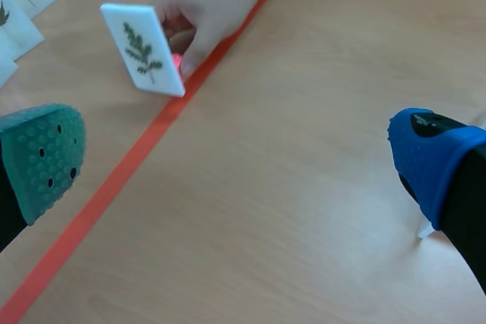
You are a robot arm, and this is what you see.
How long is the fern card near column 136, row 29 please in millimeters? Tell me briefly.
Approximately 94 mm.

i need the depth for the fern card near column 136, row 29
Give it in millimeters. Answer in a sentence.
It's 339 mm away.

